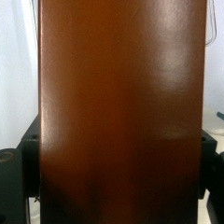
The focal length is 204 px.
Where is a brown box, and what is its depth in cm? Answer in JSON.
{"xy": [121, 112], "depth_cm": 7.0}
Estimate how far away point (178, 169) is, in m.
0.071
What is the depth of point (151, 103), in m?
0.069
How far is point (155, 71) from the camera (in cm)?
6.8
